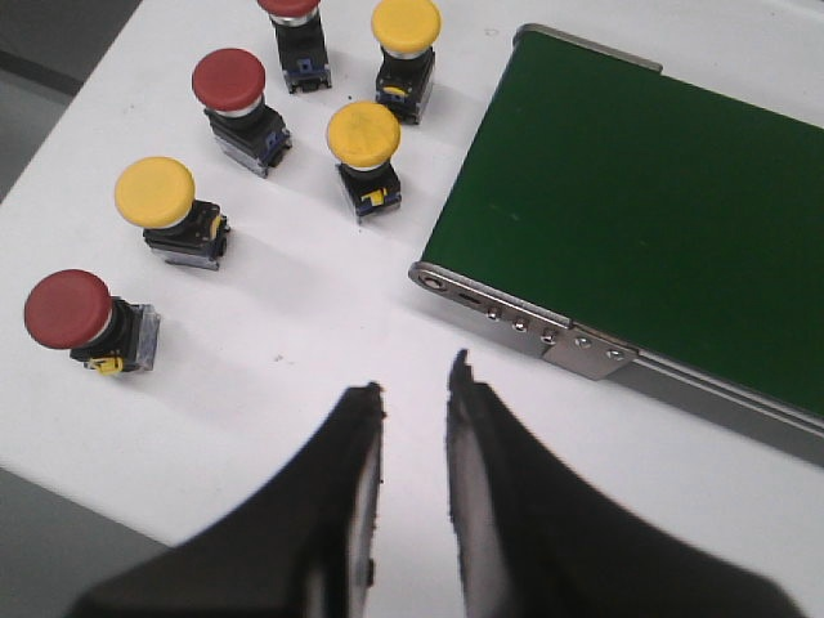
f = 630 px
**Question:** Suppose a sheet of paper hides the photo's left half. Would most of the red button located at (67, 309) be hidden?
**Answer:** Yes.

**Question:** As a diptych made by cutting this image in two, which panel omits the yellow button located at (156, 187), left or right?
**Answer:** Right.

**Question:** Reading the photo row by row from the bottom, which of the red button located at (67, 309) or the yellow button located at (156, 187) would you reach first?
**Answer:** The red button.

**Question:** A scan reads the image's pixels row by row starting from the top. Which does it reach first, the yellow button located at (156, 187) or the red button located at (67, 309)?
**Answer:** The yellow button.

